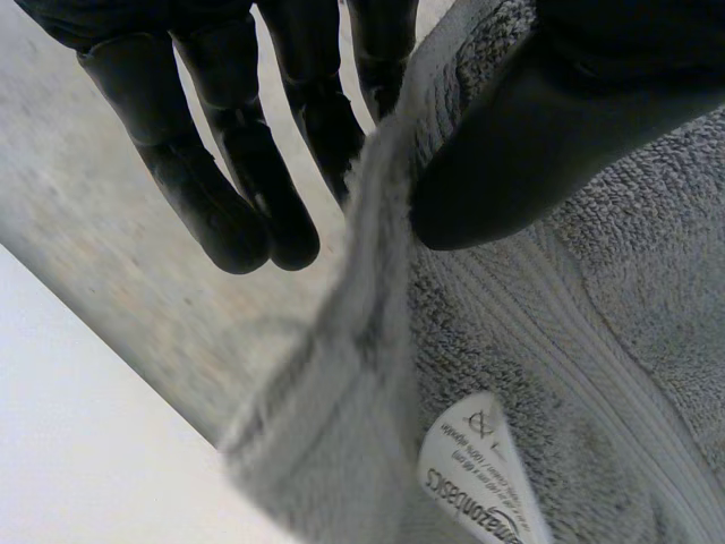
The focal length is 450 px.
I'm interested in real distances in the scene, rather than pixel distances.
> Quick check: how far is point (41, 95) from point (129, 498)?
54.2 centimetres
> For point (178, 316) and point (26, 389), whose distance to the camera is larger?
point (178, 316)
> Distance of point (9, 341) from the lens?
54.2 centimetres
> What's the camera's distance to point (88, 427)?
54.8 centimetres
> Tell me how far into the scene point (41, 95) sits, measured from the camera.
60.2 centimetres
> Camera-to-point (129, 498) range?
52.5 centimetres
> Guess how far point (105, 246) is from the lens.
62.4 centimetres
